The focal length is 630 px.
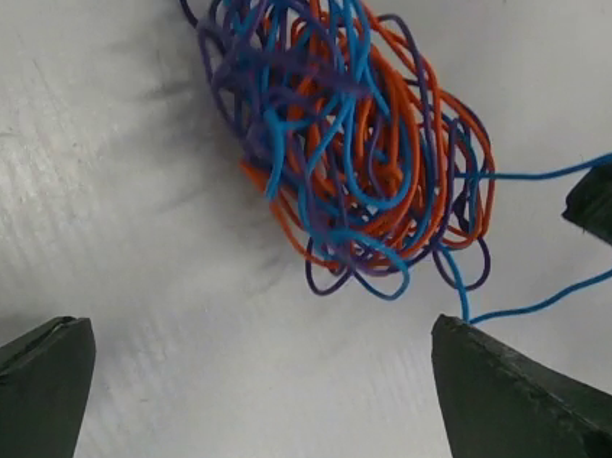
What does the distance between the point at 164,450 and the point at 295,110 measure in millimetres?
105

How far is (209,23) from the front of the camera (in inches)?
7.20

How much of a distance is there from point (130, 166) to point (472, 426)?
11.0cm

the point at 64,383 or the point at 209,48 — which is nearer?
the point at 64,383

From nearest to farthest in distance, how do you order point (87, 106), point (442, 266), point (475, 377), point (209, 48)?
point (475, 377)
point (87, 106)
point (209, 48)
point (442, 266)

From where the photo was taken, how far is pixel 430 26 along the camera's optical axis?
25.7 cm

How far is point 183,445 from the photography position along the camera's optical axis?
0.18 meters

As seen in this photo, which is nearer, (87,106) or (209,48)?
(87,106)

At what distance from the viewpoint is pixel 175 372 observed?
7.15 inches

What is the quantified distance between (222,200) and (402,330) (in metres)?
0.10

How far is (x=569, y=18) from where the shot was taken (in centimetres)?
33.0

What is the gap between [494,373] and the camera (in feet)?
0.36

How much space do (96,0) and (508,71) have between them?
0.645 ft

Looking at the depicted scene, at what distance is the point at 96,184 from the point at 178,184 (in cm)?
2.5

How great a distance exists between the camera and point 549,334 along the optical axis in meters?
0.33

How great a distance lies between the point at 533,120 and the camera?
0.31 metres

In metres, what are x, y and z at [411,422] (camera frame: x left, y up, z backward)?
(-0.042, -0.079, -0.255)

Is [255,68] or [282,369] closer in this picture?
[255,68]

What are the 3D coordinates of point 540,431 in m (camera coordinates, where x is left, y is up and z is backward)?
(-0.034, -0.030, -0.092)

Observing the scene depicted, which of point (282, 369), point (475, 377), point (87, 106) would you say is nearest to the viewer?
point (475, 377)

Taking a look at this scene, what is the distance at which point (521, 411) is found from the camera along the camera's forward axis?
0.10 m

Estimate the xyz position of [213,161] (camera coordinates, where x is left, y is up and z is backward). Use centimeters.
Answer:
(2.9, 2.0, -18.9)

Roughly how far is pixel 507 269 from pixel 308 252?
0.425 ft
